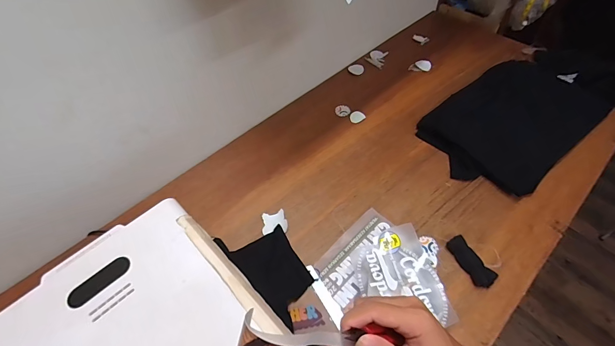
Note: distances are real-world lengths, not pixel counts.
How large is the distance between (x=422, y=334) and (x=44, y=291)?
0.702 m

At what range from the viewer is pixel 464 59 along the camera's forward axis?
4.109 ft

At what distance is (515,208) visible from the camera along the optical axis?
2.882 ft

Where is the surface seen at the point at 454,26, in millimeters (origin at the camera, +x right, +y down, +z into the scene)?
(677, -672, 1468)

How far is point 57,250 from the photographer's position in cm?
92.1

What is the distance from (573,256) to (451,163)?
1143mm

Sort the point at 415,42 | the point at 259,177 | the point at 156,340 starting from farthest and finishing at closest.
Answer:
the point at 415,42, the point at 259,177, the point at 156,340

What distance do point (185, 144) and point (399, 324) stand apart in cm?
88.1

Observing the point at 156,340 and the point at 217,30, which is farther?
the point at 217,30

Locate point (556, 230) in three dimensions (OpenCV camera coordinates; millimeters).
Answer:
(671, 155, 859)

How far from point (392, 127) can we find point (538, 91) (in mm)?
558

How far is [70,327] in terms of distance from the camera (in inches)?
22.83

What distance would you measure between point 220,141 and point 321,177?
0.375 metres

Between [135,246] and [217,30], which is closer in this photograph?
[135,246]

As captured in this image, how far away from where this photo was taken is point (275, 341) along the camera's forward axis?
0.215 meters

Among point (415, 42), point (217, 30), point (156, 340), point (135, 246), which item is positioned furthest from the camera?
point (415, 42)

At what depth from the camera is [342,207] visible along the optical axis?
2.989 ft

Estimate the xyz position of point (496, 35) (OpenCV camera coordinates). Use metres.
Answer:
(0.823, -0.598, 1.389)

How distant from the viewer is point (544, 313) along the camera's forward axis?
4.780ft

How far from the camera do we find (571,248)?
1.602 meters

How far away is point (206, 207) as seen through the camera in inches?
36.76

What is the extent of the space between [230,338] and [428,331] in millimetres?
419
